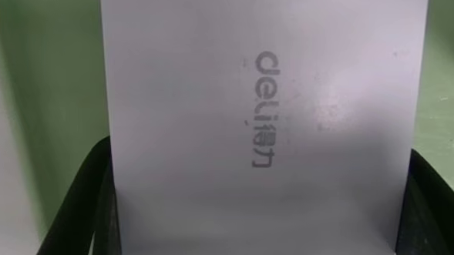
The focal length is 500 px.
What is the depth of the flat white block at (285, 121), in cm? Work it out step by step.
Actual span: about 6.6 cm
Opposite edges: (109, 121), (414, 121)
Apparent span = 414 - 109 = 305 px
Depth = focal length * actual span / apparent span = 500 * 6.6 / 305 = 10.8 cm
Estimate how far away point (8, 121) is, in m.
0.14
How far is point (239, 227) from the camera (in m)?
0.12
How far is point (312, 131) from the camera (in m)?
0.11
